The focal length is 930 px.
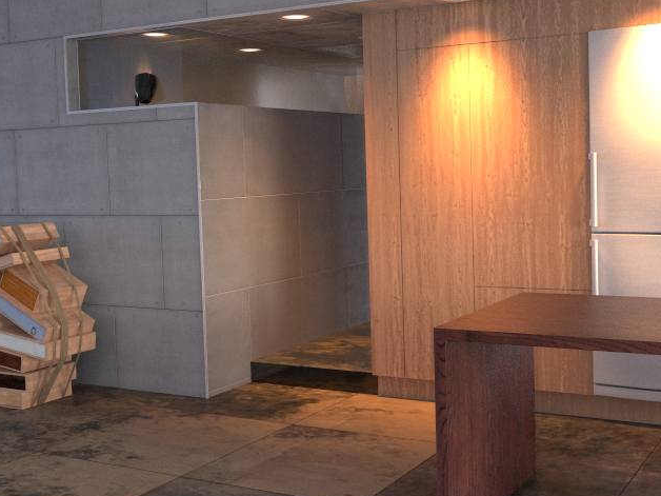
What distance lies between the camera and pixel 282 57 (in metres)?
7.96

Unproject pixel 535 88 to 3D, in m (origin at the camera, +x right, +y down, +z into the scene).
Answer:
(1.31, -1.02, 5.88)

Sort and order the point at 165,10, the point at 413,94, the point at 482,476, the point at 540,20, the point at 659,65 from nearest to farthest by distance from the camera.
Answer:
the point at 482,476 < the point at 659,65 < the point at 540,20 < the point at 413,94 < the point at 165,10

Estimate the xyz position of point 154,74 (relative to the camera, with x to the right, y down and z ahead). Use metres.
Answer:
(-1.32, -1.30, 6.98)

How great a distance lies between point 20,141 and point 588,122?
452 cm

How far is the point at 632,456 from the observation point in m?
5.15

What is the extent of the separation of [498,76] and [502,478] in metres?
2.69

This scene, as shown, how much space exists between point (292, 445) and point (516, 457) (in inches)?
58.4

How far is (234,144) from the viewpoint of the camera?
7072mm

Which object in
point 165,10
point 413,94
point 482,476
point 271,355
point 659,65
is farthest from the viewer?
point 271,355

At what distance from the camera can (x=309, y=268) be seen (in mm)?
8027

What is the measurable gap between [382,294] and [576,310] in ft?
8.02

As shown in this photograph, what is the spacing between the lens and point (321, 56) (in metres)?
8.51

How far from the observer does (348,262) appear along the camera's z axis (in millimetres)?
8606

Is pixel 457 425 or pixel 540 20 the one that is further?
pixel 540 20

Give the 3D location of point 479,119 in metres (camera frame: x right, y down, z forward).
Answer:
(0.98, -0.85, 6.10)

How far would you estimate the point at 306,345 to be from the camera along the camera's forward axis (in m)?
7.85

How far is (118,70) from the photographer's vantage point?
282 inches

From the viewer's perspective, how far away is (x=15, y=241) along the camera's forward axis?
266 inches

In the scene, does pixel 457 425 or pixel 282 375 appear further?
pixel 282 375

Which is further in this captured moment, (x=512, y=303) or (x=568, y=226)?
(x=568, y=226)

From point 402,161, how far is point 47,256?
8.82 ft

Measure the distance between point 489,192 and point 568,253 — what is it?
0.66m
